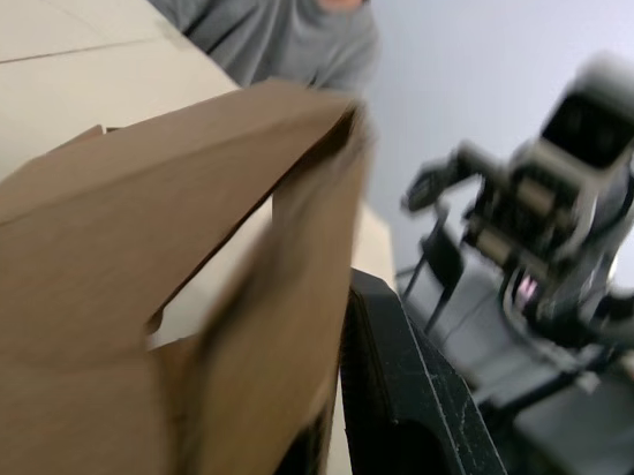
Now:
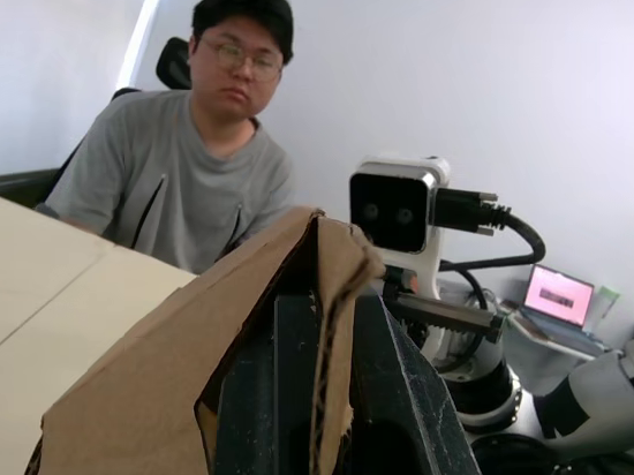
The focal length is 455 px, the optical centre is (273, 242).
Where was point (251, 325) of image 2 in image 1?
on the gripper
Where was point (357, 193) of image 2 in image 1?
moved
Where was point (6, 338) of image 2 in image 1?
[66, 51]
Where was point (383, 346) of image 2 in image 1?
on the gripper
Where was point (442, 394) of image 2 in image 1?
on the gripper
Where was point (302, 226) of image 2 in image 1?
on the gripper
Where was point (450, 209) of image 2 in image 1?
moved
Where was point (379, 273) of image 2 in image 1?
on the gripper
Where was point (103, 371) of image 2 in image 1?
on the gripper
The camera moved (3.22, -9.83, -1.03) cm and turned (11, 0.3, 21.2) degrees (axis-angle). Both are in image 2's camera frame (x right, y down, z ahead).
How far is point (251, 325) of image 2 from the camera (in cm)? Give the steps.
Same point in image 1: it moves with the camera, so can't triangulate
Estimated depth ≈ 7.9 cm
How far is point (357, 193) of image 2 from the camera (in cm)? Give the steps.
Same point in image 1: it moved, so can't triangulate
Estimated depth ≈ 23.1 cm
